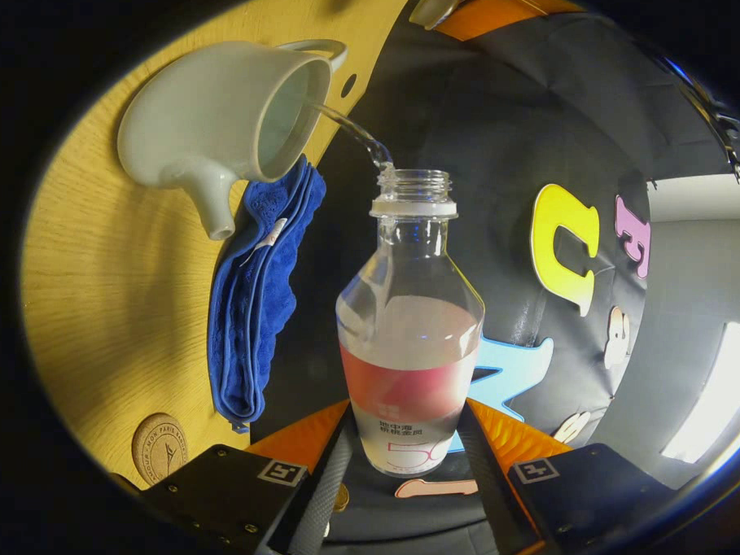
Could you work out the distance between the surface at x=255, y=196 and the surface at x=445, y=299? (in mm) Answer in a sentence.
The Euclidean distance from the surface at x=255, y=196 to the surface at x=445, y=299 measures 222mm.

Please identify which of the surface at x=279, y=295 and the surface at x=553, y=308 is nearest the camera. Answer in a sentence.
Measured from the camera, the closer of the surface at x=279, y=295 and the surface at x=553, y=308 is the surface at x=279, y=295.

does the surface at x=457, y=185 sit further than 1000mm away from the lens
no

Tell me how far into the scene the surface at x=445, y=299 sits, measured from the camera. (in mm) Answer in a sentence.
The camera is separated from the surface at x=445, y=299 by 82mm.

